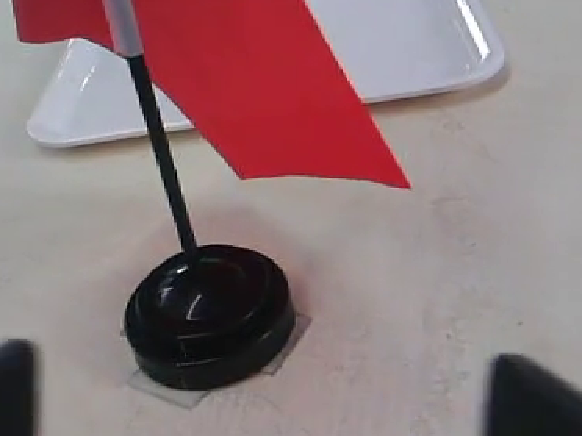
Q1. How far is the surface at (x=479, y=269) to the surface at (x=263, y=341) (metres)? Leave out the unit.
A1. 0.093

Q2. Checking: how far is the flag seen at (x=201, y=7) from my camera right now (metres)? Leave out the unit.
A2. 0.237

Q3. The surface at (x=399, y=136) is how far from the camera (metres)? Leave out the unit.
A3. 0.389

Q4. How far are the surface at (x=399, y=136) and the flag seen at (x=201, y=7) from each other (metres)? Leave out the unit.
A4. 0.175

